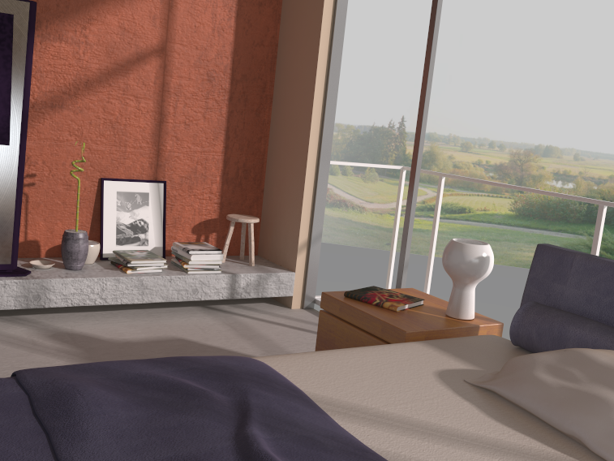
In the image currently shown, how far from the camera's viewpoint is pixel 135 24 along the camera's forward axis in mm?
4811

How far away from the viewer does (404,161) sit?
21.7m

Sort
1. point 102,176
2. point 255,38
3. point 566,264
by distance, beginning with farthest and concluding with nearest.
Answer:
point 255,38 > point 102,176 > point 566,264

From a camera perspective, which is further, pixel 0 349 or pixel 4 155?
pixel 4 155

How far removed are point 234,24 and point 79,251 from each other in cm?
197

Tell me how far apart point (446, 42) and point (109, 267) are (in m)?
18.1

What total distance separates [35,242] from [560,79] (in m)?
19.0

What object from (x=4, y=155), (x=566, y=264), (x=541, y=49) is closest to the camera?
(x=566, y=264)

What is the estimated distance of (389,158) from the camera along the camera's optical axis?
71.3 ft

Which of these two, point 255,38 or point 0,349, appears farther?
point 255,38

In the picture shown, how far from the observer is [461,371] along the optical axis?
8.02ft

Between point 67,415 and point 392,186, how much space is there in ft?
67.1

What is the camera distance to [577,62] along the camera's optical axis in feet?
67.7

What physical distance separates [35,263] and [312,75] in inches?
87.1

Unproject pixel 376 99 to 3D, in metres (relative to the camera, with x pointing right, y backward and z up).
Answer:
(2.09, -21.53, 3.93)

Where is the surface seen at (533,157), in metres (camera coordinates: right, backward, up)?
(6.67, -21.15, 2.16)

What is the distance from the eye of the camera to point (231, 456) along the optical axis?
1587mm

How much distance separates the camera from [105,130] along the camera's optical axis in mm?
4835

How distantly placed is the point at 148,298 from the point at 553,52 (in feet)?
61.9

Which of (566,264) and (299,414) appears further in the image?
(566,264)

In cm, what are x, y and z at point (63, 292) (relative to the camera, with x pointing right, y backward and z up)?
(-145, -431, -37)

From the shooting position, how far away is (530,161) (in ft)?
69.5

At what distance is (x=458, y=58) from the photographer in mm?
21049
